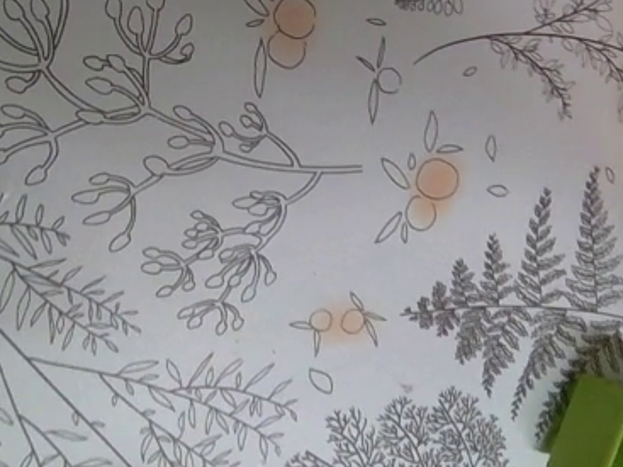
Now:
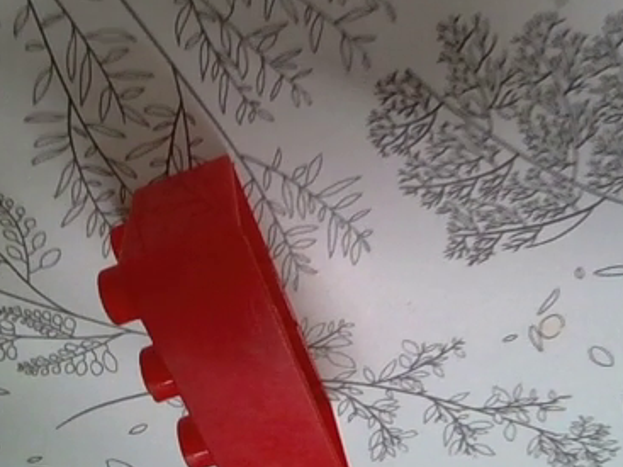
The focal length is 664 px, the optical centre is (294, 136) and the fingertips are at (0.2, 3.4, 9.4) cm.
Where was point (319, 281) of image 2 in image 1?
out of view
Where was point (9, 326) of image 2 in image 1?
out of view
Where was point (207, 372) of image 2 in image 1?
out of view
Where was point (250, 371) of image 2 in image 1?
out of view
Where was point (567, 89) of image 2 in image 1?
[418, 443]
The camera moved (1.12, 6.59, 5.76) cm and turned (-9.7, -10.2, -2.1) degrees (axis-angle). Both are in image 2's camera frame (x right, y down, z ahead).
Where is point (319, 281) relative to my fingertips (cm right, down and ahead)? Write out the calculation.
Same point in image 1: out of view, so can't triangulate
Depth by eye ≈ 13.6 cm
Right of the camera = (x - centre x) · depth / focal length = (319 - 294) · 13.6 / 664 = 0.5 cm
Down from the camera = (y - centre y) · depth / focal length = (281 - 136) · 13.6 / 664 = 3.0 cm
From the fingertips = (right, down, depth) - fingertips = (0.5, 3.0, 13.6) - (0.2, 3.4, 9.4) = (0.3, -0.4, 4.2) cm
Between the fingers? no
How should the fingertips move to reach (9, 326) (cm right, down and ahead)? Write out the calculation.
Same point in image 1: out of view, so can't triangulate
Depth by eye ≈ 12.9 cm
Right of the camera = (x - centre x) · depth / focal length = (9 - 294) · 12.9 / 664 = -5.5 cm
Down from the camera = (y - centre y) · depth / focal length = (326 - 136) · 12.9 / 664 = 3.7 cm
From the fingertips = (right, down, depth) - fingertips = (-5.5, 3.7, 12.9) - (0.2, 3.4, 9.4) = (-5.7, 0.3, 3.5) cm
Between the fingers? no
